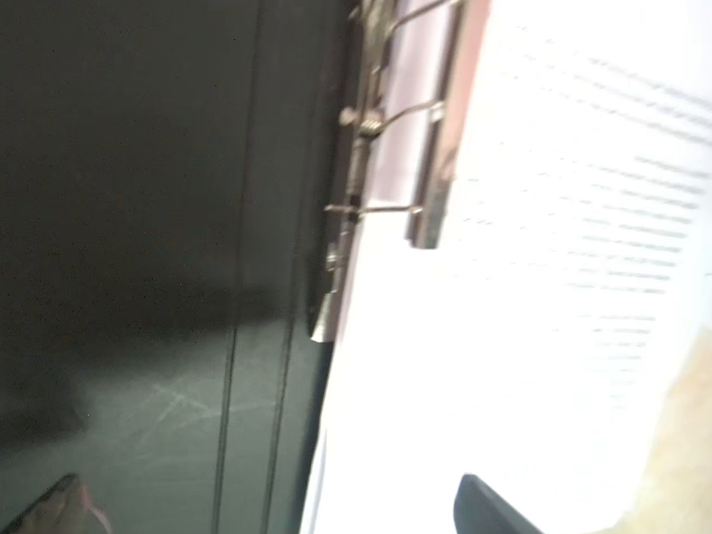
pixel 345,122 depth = 0.11 metres
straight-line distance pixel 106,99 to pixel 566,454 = 0.25 metres
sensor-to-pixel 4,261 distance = 0.07 metres
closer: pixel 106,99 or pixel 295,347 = Pixel 106,99
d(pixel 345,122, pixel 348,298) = 0.05 metres
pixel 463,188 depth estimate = 0.14 metres
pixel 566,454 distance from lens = 0.23 metres
